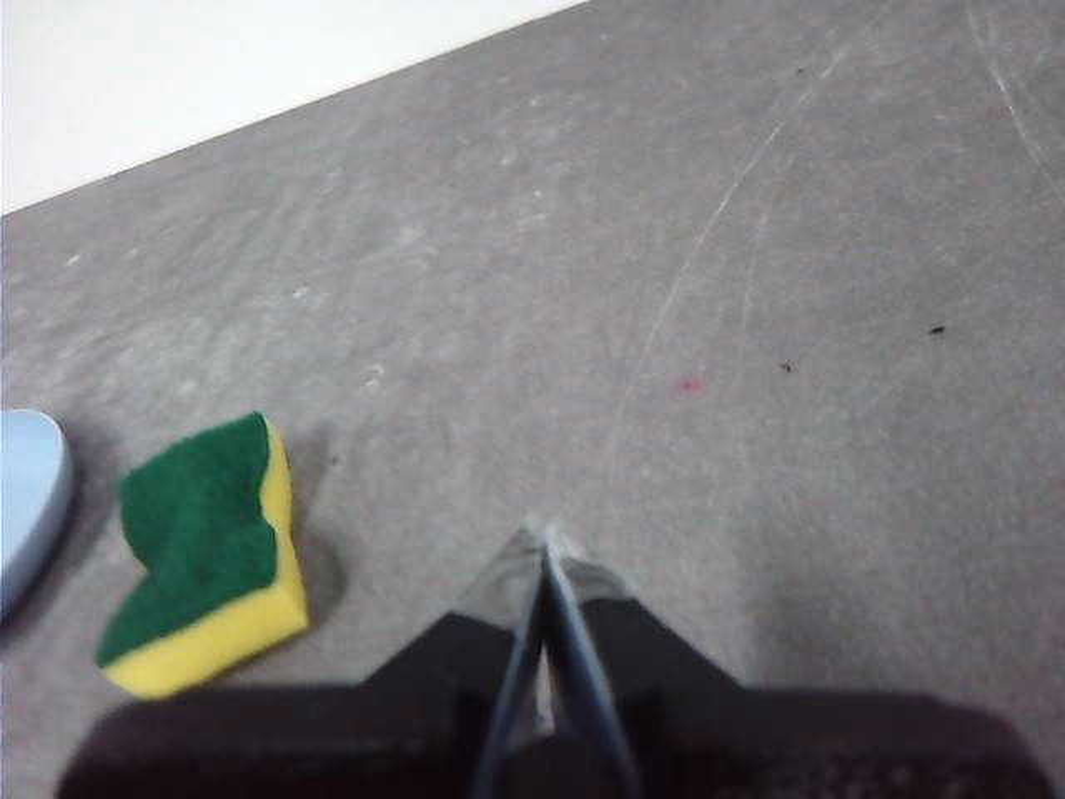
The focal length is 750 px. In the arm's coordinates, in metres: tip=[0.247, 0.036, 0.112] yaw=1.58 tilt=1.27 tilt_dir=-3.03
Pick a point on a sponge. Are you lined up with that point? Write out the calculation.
Sponge: at (208, 550)
Spot straight below the gripper: (660, 788)
Error right in the picture: about -0.145 m
Error up in the picture: about 0.085 m
Picture right, in the arm's axes = (cos(yaw), sin(yaw)) = (cos(1.58), sin(1.58)) = (-0.009, 1.000)
Picture up, in the arm's axes = (-sin(yaw), cos(yaw)) = (-1.000, -0.009)
Move = error right * picture right + error up * picture up = -0.145 * (-0.009, 1.000) + 0.085 * (-1.000, -0.009) = (-0.084, -0.146) m
New position = tip + move = (0.247, 0.036) + (-0.084, -0.146) = (0.163, -0.110) m
Length of the move = sqrt((-0.084)^2 + (-0.146)^2) = 0.168 m
Lined up (within 0.02 m)? 0.168 >= 0.02, so no
